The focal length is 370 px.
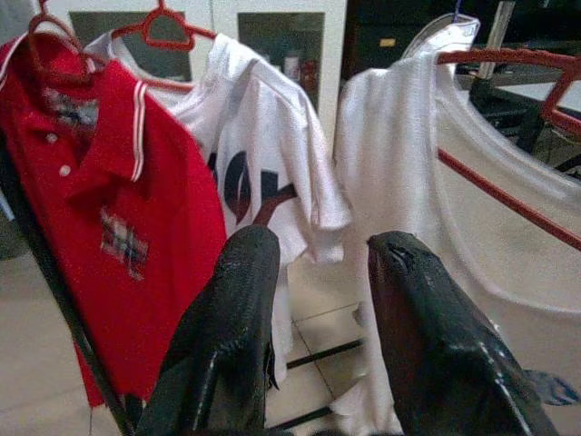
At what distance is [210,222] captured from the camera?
342mm

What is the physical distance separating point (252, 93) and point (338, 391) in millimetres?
781

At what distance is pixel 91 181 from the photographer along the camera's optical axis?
0.368 m

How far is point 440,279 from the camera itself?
0.234 ft

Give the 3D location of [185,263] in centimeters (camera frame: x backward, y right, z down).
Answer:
(-36.7, -10.7, 4.5)

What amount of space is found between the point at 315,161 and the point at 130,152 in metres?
0.170

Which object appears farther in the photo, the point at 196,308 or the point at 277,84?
the point at 277,84

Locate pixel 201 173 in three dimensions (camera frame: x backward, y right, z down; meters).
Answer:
(-0.325, -0.080, -0.039)

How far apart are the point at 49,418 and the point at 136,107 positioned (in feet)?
2.787

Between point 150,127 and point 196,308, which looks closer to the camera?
point 196,308

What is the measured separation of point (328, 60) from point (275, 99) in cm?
71.6

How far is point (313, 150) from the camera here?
0.347 meters

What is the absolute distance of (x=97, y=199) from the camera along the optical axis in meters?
0.395

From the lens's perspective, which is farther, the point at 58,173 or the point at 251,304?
the point at 58,173

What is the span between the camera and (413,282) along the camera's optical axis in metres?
0.072

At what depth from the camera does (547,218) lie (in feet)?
0.967

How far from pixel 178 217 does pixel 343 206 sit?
6.50 inches

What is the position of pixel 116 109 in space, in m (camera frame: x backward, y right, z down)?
(-0.320, -0.154, -0.095)

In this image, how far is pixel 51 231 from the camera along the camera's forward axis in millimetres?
432

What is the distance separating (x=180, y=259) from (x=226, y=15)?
0.724m

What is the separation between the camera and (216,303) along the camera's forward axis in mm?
67
